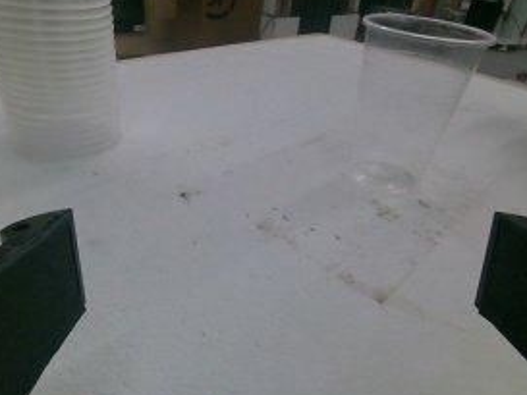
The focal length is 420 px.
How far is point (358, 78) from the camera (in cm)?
48.2
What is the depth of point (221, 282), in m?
0.186
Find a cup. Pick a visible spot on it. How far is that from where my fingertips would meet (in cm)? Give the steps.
Where the fingertips would meet: pixel (277, 249), depth ≈ 11.4 cm
Cup: pixel (421, 51), depth ≈ 21.1 cm
Ahead = object depth − fingertip depth = 21.1 − 11.4 = 9.7 cm
Right of the fingertips ≈ 8.2 cm
Down from the fingertips ≈ -9.4 cm
Straight-line distance = √(ahead² + right² + down²) = √(9.7² + 8.2² + (-9.4)²) = 15.8 cm
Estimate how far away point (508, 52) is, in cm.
397.0
